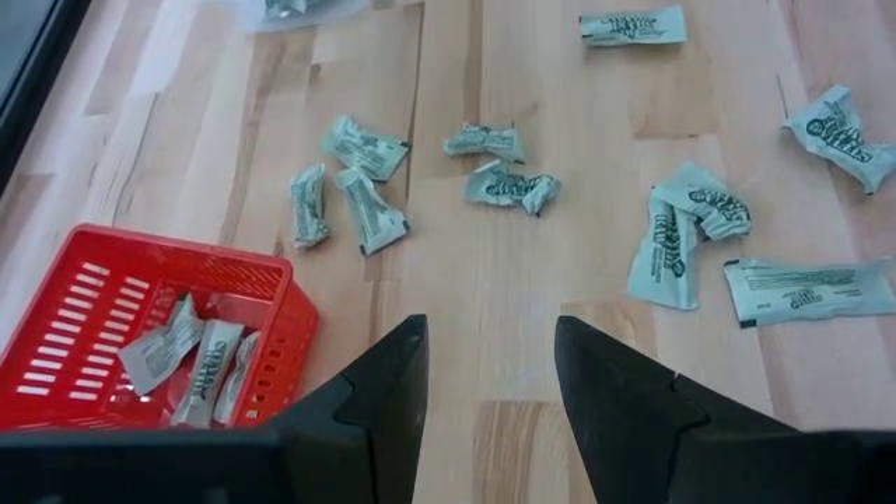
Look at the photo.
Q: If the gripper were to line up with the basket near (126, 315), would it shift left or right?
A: left
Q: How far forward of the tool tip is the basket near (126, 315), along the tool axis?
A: 6.0 in
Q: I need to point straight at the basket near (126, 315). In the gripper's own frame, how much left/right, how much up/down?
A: left 8.4 in, then down 2.9 in
